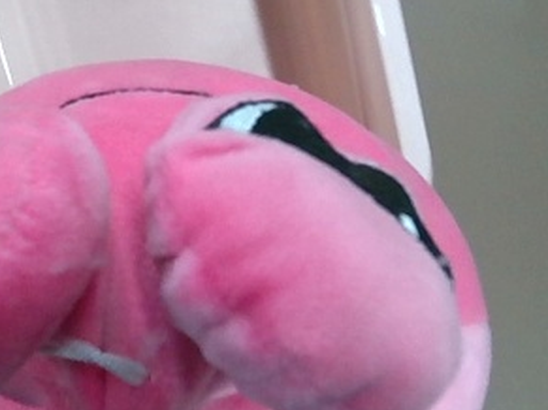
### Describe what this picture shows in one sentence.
A close-up of a pink plush toy with a stitched mouth line and black shapes with pale blue highlights on its face, in front of a blurry white, brown and grey background.

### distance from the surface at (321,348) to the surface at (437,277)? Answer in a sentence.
Measured in 3D, the distance from the surface at (321,348) to the surface at (437,277) is 0.024 m.

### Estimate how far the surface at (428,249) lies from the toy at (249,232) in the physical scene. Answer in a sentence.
The surface at (428,249) lies at a distance from the toy at (249,232) of about 0.035 m.

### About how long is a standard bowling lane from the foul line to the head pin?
It is 60 feet, or about 18 metres, long.

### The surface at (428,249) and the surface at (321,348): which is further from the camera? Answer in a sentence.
Given the surface at (428,249) and the surface at (321,348), the farther one from the lens is the surface at (428,249).

